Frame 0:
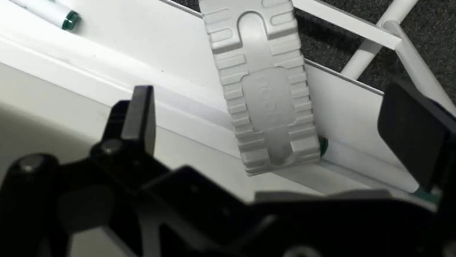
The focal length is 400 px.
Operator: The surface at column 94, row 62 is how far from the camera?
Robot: 292 millimetres
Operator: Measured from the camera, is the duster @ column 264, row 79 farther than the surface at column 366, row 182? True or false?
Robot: False
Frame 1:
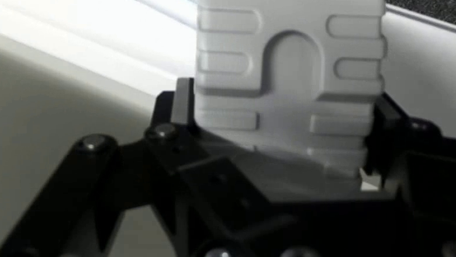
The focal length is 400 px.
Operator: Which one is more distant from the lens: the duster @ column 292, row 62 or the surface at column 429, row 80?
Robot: The surface at column 429, row 80
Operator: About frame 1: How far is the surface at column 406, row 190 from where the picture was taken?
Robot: 102 millimetres
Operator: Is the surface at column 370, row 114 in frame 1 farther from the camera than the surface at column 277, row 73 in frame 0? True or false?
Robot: False
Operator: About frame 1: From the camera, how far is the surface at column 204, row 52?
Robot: 132 millimetres
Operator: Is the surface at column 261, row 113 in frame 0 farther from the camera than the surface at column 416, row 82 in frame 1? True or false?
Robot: True
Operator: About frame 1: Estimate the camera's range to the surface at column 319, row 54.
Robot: 133 millimetres
